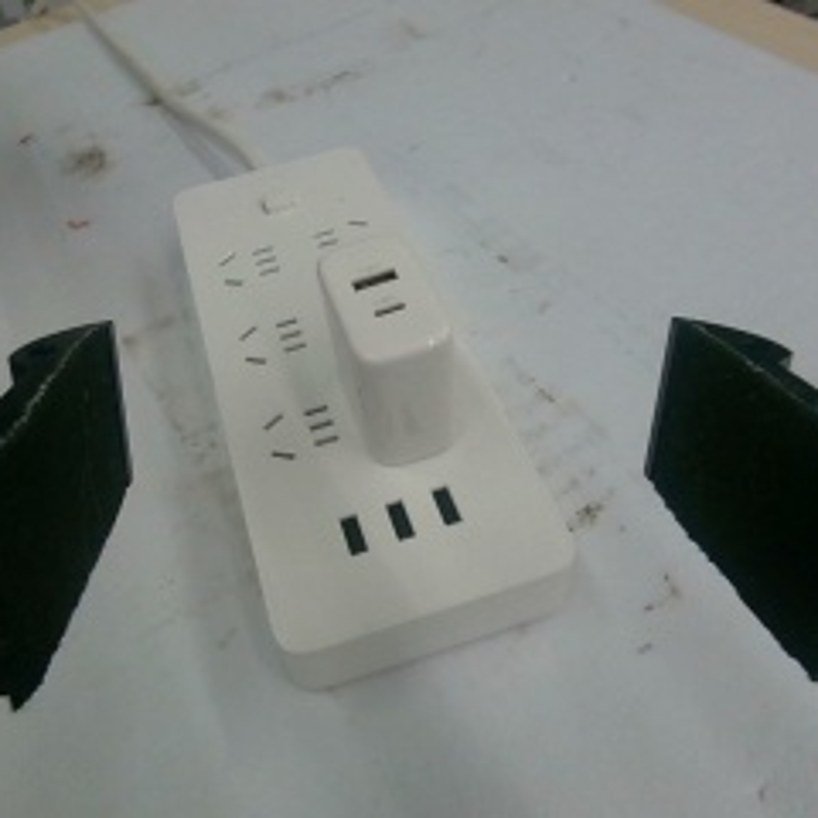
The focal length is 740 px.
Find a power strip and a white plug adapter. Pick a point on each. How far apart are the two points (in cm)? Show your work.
Power strip: pixel (414, 553), depth ≈ 20.5 cm
White plug adapter: pixel (386, 318), depth ≈ 20.6 cm
Difference across the image ≈ 6.6 cm
Depth difference = 20.6 − 20.5 = 0.1 cm
Distance = √(difference across the image² + depth difference²) = √(6.6² + 0.1²) = 6.6 cm
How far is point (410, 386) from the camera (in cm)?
20.7
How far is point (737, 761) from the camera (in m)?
0.19
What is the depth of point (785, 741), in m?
0.19
